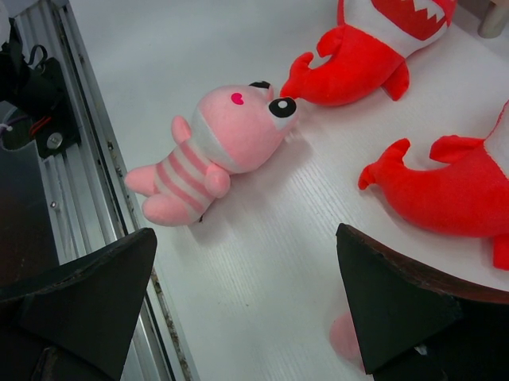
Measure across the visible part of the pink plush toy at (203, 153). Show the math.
Real size ≈ 19.3 cm
Endpoints: (142, 207), (273, 93)
Size in the image = sqrt((273 - 142)^2 + (207 - 93)^2) = 174 px
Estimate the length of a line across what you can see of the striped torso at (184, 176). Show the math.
Real size ≈ 7.2 cm
Endpoints: (166, 157), (210, 203)
Size in the image = sqrt((210 - 166)^2 + (203 - 157)^2) = 64 px
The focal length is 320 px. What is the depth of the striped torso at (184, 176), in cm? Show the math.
Distance from the camera = focal length * real size / size in the image = 320 * 7.2 / 64 = 36.0 cm
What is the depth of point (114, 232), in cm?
40.5
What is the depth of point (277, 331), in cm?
31.4
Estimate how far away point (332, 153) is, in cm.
35.9
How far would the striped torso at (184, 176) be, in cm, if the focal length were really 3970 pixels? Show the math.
Distance from the camera = focal length * real size / size in the image = 3970 * 7.2 / 64 = 446.6 cm
